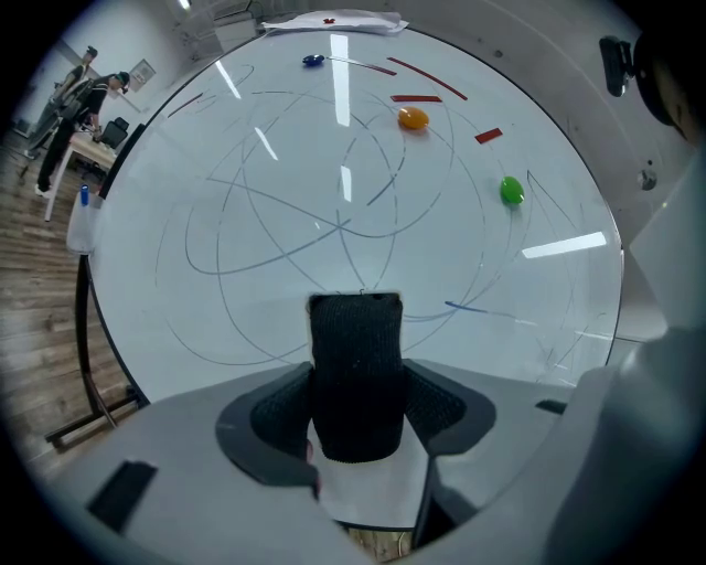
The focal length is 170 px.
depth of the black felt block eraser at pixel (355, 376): 9.1cm
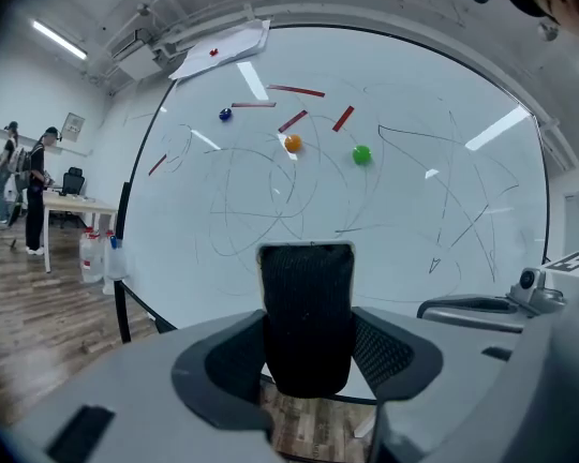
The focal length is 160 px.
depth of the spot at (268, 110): 27.7cm
